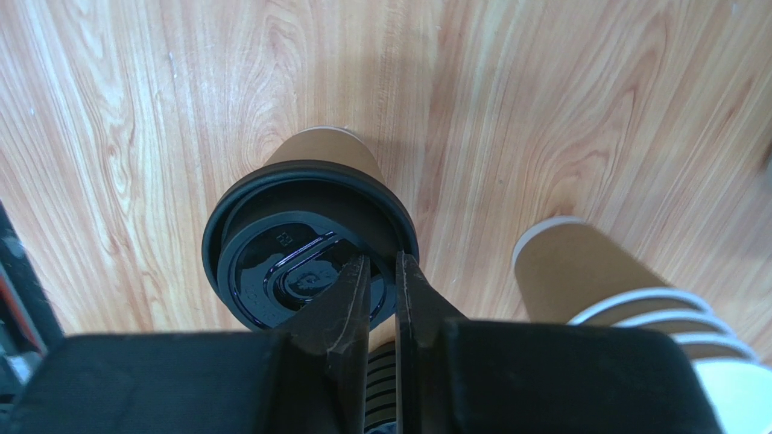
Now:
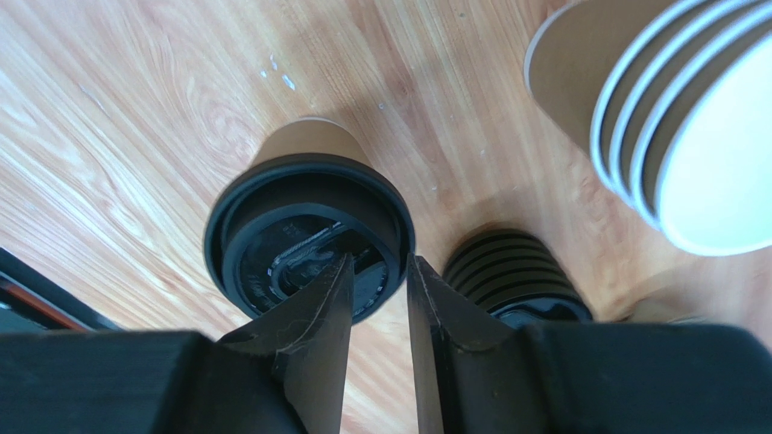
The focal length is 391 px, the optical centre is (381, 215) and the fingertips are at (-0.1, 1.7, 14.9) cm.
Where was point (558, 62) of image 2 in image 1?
[551, 263]
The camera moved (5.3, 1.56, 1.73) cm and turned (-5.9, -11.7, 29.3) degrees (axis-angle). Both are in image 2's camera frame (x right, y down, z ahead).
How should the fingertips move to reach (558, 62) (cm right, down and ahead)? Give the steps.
Match in image 1: (551, 263)
Lens distortion: small
Corrected for the turn = (551, 263) rotated by (5.9, 11.7, -29.3) degrees = (646, 105)
Shift in x = 646 - 558 = 88 px
Pixels from centre = 646 - 381 = 265 px
Depth = (focal length × move right - pixels from centre × move ahead) / shift = (391 × 5.3 - 265 × 1.73) / 88 = (2072.3 - 458.45) / 88 = 1613.85 / 88 = 18.3 cm
Right of the camera = (x - centre x) × depth / focal length = (558 - 381) × 18.3 / 391 = 8.3 cm
Down from the camera = (y - centre y) × depth / focal length = (62 - 215) × 18.3 / 391 = -7.2 cm
From the fingertips = (right, down, depth) - fingertips = (8.3, -7.2, 18.3) - (-0.1, 1.7, 14.9) = (8.4, -8.9, 3.4) cm
Would the fingertips close on that exact spot? no
